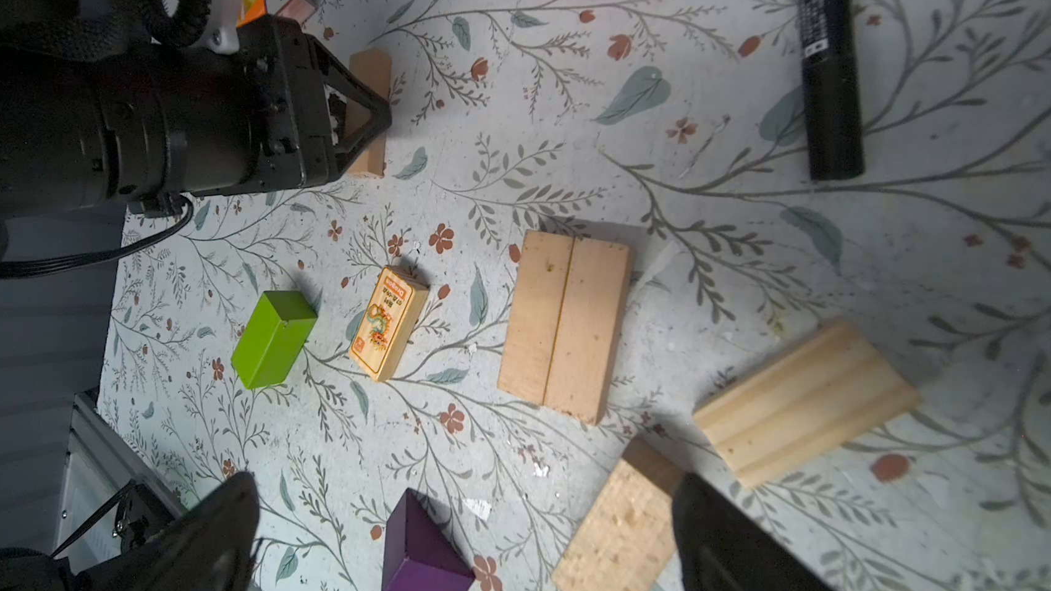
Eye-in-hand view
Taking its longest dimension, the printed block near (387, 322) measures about 6 centimetres.
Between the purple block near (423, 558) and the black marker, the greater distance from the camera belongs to the purple block.
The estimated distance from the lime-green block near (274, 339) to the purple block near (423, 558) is 16 centimetres.
